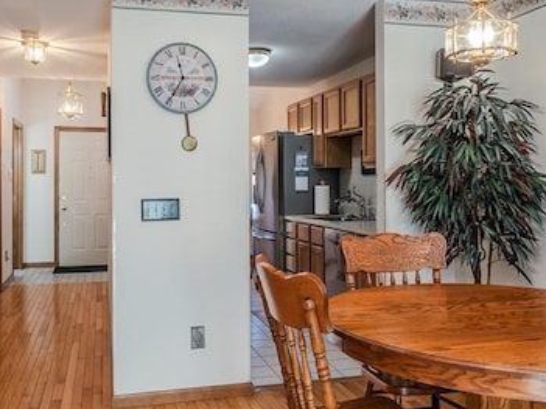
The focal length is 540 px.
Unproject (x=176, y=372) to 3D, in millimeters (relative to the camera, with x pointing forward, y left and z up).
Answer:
(3035, 543, -940)

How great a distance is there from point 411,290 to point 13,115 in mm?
6000

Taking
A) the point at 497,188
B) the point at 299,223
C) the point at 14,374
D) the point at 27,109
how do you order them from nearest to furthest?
the point at 497,188 < the point at 14,374 < the point at 299,223 < the point at 27,109

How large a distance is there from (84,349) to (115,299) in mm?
1241

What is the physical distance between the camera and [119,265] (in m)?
2.92

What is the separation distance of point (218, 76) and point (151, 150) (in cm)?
56

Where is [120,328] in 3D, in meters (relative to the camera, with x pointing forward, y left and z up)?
(2.93, 0.83, -0.68)

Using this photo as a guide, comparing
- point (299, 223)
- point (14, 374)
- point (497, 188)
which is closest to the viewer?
point (497, 188)

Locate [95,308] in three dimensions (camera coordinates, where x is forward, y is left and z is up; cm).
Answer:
(518, 171, -100)

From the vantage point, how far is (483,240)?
9.74 ft

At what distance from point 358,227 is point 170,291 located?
1.88 meters

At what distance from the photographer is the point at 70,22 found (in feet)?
11.7

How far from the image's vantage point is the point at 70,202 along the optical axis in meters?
7.40

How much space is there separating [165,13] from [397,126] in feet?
4.93

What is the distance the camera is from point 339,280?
15.0 feet

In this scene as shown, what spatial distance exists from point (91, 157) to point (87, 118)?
1.77ft

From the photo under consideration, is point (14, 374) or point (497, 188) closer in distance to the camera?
point (497, 188)

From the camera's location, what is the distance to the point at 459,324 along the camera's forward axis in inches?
61.0

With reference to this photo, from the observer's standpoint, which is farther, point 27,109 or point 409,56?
point 27,109

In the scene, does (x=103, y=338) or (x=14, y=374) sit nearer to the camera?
(x=14, y=374)

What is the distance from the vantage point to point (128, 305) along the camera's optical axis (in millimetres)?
2950

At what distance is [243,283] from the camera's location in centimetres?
313

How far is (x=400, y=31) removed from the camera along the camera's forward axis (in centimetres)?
326
